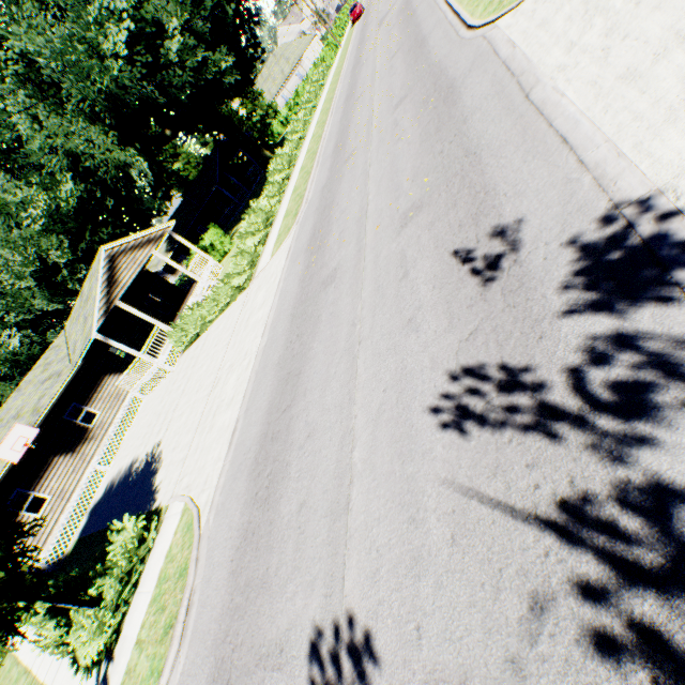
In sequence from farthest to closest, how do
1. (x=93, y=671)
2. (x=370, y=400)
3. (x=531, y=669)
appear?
(x=93, y=671) > (x=370, y=400) > (x=531, y=669)

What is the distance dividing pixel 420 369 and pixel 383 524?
218cm

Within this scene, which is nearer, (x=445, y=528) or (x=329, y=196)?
(x=445, y=528)

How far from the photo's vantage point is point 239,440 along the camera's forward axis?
8797 millimetres

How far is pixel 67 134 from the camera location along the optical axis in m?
24.6

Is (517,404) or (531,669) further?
(517,404)

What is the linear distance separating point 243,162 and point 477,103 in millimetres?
56275

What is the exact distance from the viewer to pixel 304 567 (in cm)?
496

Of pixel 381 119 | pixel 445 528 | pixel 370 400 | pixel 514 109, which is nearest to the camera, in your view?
pixel 445 528

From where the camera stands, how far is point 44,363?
2375 centimetres

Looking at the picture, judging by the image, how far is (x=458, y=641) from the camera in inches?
123

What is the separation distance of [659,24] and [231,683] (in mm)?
11274

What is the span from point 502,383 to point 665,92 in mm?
4234

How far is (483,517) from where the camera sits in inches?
137

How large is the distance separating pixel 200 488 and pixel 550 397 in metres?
8.73

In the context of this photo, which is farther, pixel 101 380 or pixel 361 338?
pixel 101 380

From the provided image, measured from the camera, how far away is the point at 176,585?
7348 millimetres

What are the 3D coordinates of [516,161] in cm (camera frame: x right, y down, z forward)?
(300, -313, 591)

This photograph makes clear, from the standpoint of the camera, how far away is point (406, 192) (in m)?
8.66

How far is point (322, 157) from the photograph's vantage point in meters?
19.1

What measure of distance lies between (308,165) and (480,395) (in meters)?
20.2

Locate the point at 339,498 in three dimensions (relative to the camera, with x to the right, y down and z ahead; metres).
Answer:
(-0.04, 2.32, 5.11)

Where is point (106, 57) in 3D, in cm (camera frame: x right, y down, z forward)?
(-1346, -1627, 1953)
